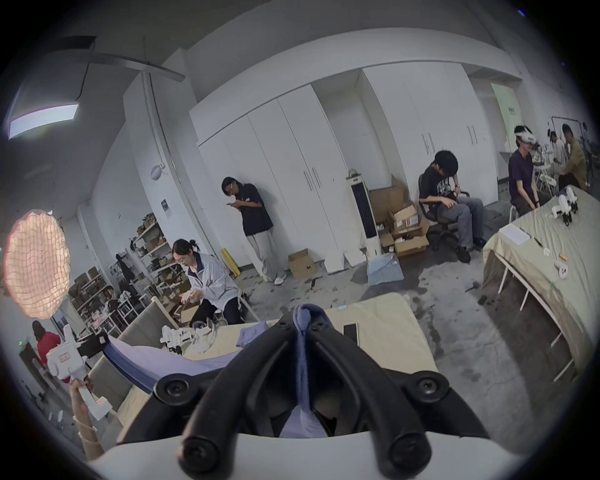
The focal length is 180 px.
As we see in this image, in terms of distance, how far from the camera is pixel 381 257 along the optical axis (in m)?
2.002

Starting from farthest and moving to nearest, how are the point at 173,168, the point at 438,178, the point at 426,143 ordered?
the point at 173,168 > the point at 426,143 > the point at 438,178

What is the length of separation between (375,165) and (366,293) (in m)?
2.046

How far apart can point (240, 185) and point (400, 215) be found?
2.067 metres

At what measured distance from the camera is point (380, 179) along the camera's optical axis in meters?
2.612

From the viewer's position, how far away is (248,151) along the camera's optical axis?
2.131 metres

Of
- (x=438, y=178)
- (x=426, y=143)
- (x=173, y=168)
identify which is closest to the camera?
(x=438, y=178)

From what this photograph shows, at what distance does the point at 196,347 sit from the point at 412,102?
3431mm

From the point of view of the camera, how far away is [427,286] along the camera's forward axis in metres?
1.309

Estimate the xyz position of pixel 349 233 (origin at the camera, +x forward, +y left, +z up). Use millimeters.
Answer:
(2363, -678, 91)

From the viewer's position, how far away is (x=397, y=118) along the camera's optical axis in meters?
1.666

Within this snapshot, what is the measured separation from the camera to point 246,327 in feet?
3.391

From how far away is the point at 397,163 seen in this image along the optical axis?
206.3 centimetres

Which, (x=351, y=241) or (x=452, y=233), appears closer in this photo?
(x=452, y=233)

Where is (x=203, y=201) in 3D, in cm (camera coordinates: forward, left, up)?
(297.5, 179.6, 72.7)

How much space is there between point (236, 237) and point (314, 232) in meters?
1.532

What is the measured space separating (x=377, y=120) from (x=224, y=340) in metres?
3.064

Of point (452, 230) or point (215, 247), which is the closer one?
point (452, 230)

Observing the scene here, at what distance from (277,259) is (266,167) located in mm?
1265

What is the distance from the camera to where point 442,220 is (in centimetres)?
148.4

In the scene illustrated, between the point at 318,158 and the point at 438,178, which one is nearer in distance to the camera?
the point at 438,178

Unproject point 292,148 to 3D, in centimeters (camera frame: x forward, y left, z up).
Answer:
(204.3, 8.6, 115.4)

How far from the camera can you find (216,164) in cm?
225.6
